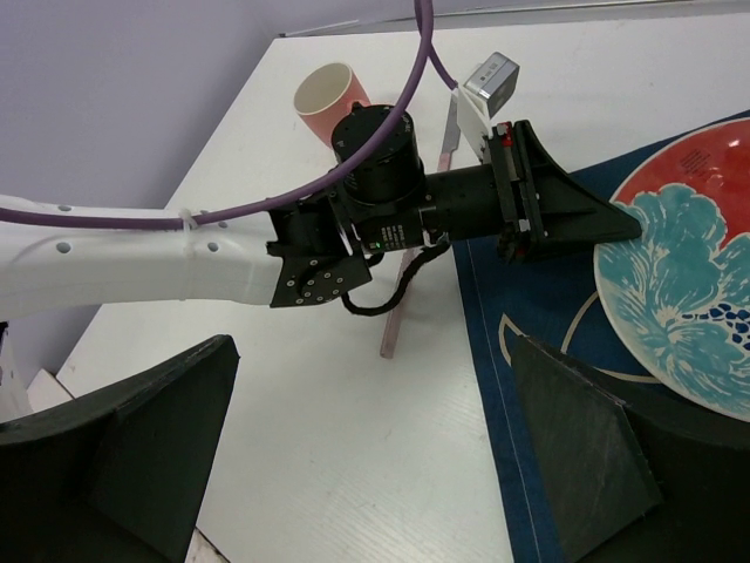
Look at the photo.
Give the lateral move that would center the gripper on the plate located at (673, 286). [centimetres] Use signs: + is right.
22
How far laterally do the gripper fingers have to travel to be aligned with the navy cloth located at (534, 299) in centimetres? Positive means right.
15
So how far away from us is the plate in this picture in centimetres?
33
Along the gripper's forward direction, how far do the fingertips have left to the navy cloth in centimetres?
18
